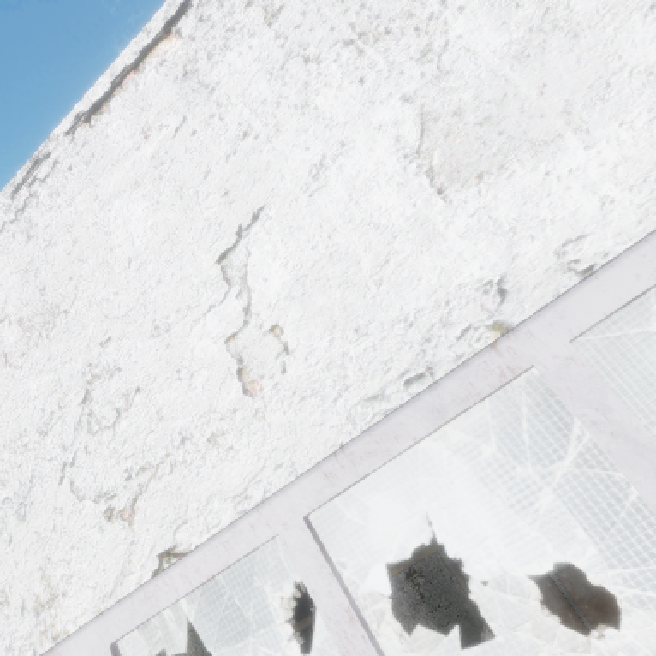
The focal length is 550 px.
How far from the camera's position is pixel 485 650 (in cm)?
774

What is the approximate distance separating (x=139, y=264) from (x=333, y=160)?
120cm

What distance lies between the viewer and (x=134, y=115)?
3.27 meters

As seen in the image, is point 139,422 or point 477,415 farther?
point 477,415

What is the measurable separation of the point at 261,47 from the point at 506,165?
149cm

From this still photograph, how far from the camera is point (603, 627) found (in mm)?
7314

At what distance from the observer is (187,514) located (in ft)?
8.36

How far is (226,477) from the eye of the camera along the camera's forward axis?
2.51m

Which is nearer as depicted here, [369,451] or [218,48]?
[369,451]

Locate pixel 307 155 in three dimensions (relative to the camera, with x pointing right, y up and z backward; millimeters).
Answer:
(-117, 826, -2740)

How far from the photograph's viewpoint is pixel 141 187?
3.12 m

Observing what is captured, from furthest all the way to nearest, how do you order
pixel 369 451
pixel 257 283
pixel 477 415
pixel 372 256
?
pixel 477 415 → pixel 257 283 → pixel 372 256 → pixel 369 451

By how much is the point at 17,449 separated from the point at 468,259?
2.73 metres

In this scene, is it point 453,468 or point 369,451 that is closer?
point 369,451

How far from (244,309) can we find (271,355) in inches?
11.4

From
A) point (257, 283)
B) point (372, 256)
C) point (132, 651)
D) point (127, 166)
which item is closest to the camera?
point (372, 256)

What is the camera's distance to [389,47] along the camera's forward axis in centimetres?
270

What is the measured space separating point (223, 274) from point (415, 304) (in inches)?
39.2

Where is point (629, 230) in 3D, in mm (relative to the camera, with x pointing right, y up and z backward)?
(1063, 337, -2146)

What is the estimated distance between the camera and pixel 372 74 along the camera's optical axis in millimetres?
2701

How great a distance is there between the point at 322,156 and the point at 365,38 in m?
0.59

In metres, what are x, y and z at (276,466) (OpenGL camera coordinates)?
(-0.24, -0.64, -2.44)

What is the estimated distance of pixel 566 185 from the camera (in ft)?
7.43
